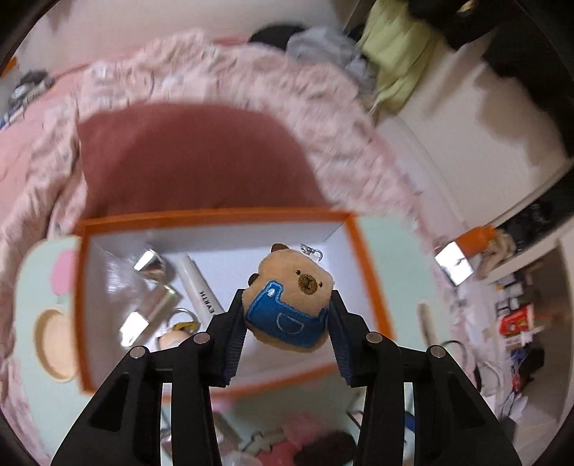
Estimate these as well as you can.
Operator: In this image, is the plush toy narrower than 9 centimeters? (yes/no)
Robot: Yes
